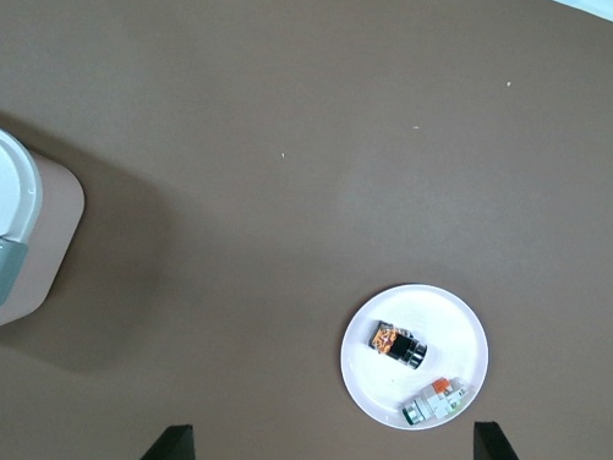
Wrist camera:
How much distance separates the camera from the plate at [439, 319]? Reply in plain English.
It's about 60.0 cm away.
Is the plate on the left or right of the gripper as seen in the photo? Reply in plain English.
Right.
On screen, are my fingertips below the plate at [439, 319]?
Yes.
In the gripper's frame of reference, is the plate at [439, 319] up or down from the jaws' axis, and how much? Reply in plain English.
Move the gripper 6.6 cm down.
